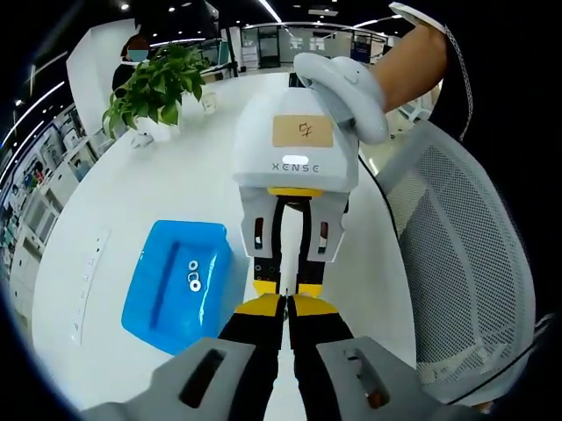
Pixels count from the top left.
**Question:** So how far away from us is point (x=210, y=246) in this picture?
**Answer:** 0.249 meters from the camera.

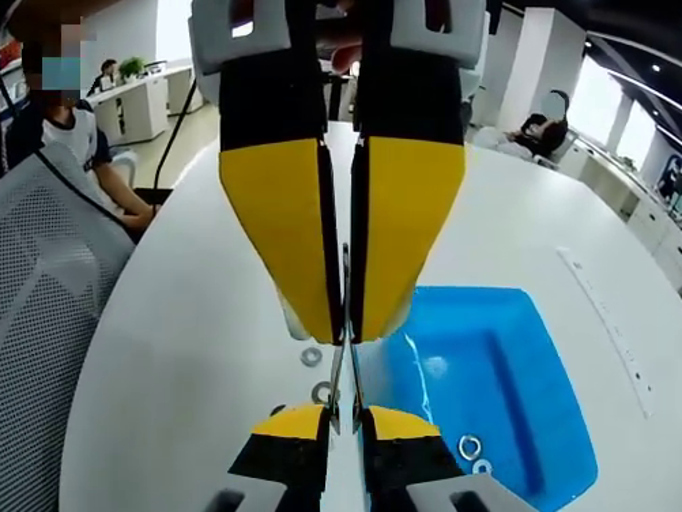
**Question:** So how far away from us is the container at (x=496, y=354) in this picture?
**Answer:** 0.208 meters from the camera.

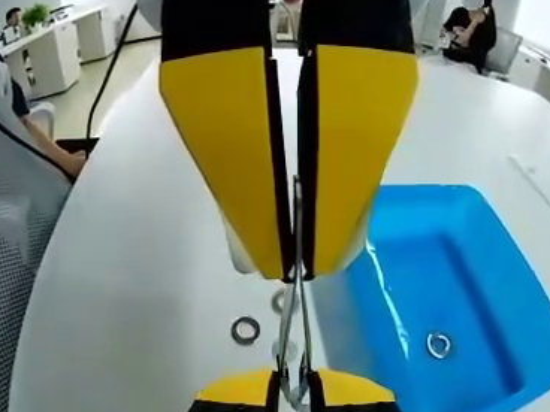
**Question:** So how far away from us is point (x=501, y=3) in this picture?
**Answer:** 2.564 meters from the camera.

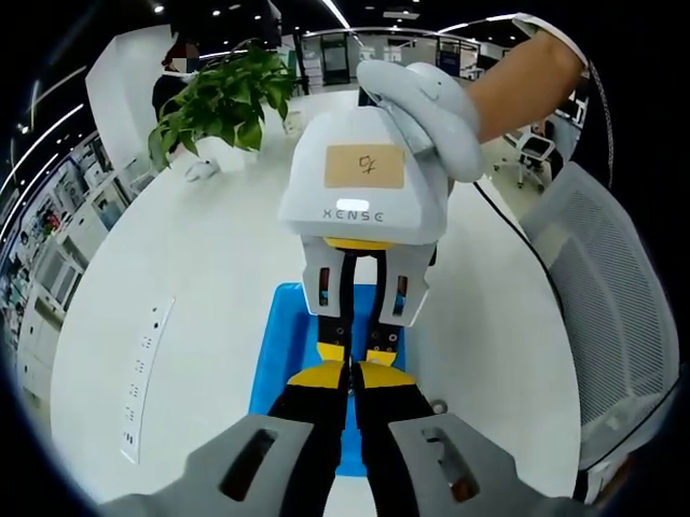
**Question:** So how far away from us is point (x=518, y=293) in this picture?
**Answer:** 0.240 meters from the camera.

